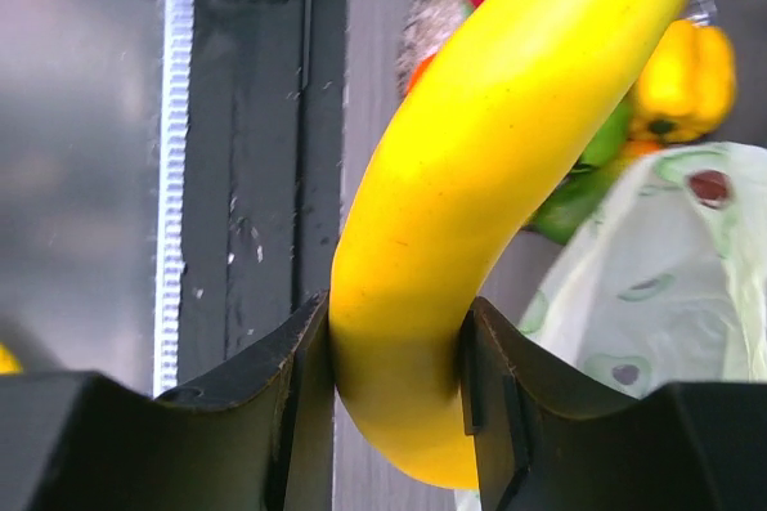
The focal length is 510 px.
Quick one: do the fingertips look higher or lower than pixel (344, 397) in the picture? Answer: higher
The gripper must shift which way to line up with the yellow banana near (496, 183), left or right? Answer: right
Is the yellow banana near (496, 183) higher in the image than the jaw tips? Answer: yes
